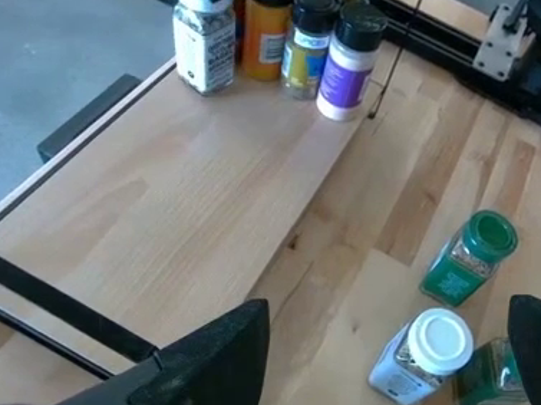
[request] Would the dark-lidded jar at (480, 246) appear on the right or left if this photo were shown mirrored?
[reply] left
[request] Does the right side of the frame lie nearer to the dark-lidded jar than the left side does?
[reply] yes
